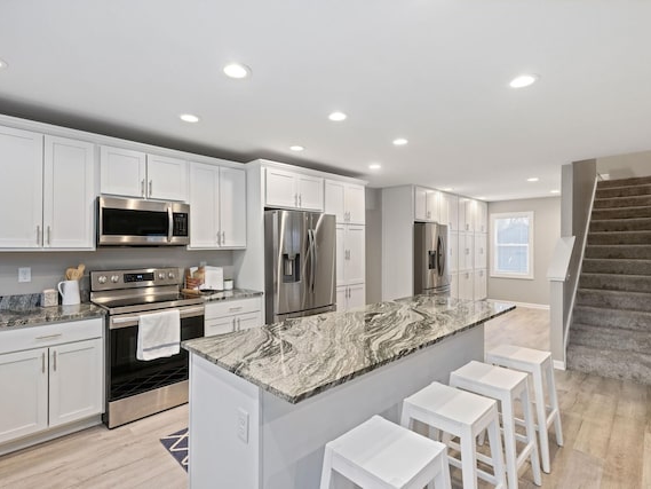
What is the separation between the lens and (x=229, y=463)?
148 centimetres

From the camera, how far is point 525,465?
225 centimetres

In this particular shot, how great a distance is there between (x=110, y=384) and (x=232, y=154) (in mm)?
2462

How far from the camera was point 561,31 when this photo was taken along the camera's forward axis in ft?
5.31

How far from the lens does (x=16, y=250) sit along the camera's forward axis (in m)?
2.51

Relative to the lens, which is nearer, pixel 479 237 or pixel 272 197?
pixel 272 197

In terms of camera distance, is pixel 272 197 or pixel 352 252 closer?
pixel 272 197

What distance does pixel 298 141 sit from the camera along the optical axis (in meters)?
3.34

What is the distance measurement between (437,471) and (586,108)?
2637 mm

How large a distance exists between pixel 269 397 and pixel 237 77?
1776mm

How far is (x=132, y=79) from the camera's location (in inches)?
83.6

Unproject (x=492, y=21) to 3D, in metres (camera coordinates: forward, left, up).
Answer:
(1.55, -0.74, 0.99)

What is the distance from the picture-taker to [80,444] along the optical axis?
2488 mm

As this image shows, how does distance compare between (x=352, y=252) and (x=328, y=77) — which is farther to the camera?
(x=352, y=252)

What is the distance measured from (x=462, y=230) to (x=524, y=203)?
6.21 ft

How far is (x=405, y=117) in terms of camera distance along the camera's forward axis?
2715 mm

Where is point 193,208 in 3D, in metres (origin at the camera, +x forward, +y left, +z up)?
(3.49, 1.32, 0.36)

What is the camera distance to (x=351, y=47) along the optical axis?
177 centimetres

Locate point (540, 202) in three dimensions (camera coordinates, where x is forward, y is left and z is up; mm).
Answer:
(7447, -4604, 908)

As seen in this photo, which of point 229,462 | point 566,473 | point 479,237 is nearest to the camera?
point 229,462

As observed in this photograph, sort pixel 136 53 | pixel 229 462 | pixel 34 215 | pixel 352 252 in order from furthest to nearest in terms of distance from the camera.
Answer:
pixel 352 252 → pixel 34 215 → pixel 136 53 → pixel 229 462

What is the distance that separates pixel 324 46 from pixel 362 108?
0.83m

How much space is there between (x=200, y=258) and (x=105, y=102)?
71.1 inches
